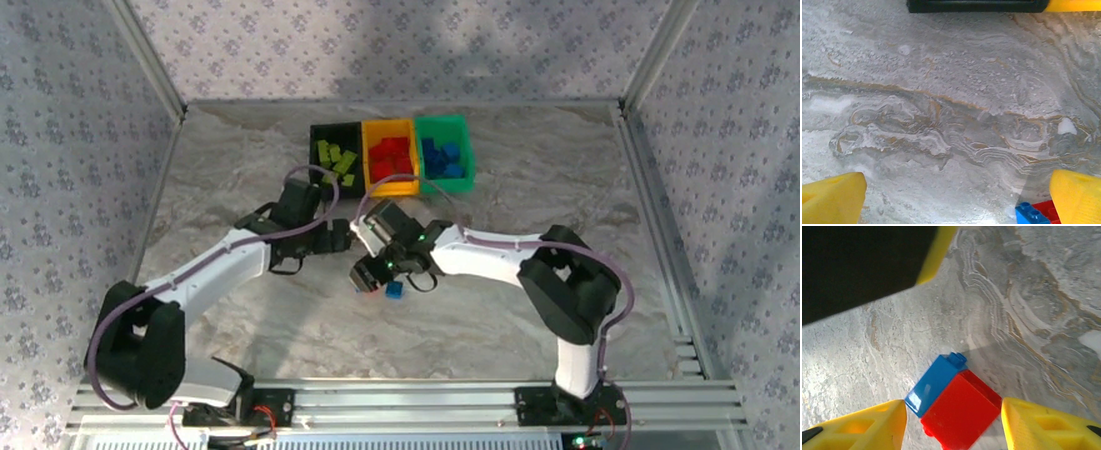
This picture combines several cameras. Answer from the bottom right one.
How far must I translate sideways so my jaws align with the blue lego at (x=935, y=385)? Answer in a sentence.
To be in line with the blue lego at (x=935, y=385), the fingertips should slide 0.4 inches to the left.
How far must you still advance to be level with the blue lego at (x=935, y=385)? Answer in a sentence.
The forward offset of the blue lego at (x=935, y=385) from the gripper's fingertips along the gripper's axis is 0.6 inches.
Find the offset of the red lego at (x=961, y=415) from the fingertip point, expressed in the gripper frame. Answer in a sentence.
Reaching the red lego at (x=961, y=415) means the fingers travel 0.2 inches to the right, 0.4 inches down and 0.2 inches forward.
